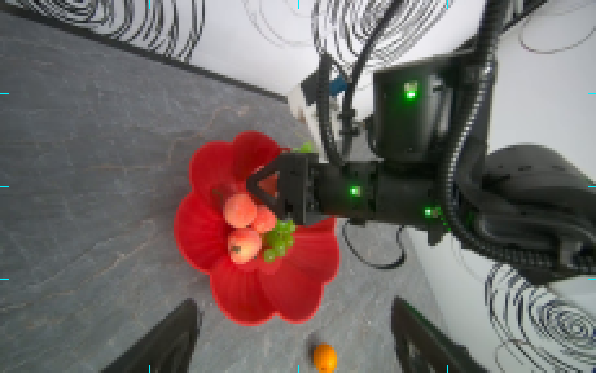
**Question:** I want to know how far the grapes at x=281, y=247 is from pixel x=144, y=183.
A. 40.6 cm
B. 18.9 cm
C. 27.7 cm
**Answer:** B

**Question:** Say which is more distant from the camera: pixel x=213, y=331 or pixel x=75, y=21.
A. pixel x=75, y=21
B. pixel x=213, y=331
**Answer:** A

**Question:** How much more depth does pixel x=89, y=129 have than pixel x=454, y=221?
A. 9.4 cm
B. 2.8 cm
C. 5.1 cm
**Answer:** A

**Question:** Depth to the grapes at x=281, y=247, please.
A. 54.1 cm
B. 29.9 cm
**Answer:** B

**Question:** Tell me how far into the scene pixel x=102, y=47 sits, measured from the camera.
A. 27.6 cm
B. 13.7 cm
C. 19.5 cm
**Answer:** A

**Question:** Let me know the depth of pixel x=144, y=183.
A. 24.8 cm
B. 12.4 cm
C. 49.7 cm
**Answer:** A

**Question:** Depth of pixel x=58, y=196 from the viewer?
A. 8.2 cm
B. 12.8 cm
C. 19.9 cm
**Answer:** C

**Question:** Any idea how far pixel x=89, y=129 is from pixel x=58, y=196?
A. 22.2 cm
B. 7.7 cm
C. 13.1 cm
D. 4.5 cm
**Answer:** B

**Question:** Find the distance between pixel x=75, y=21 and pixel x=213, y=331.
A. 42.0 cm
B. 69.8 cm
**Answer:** A

